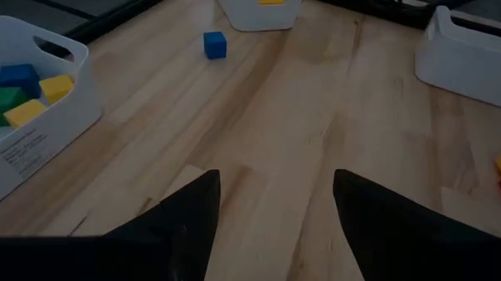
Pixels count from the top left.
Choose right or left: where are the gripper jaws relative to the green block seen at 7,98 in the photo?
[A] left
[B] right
[B] right
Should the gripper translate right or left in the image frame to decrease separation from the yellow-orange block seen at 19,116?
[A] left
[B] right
[A] left
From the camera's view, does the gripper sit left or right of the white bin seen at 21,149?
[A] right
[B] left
[A] right
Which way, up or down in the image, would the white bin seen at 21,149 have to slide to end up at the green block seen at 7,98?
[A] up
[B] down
[A] up
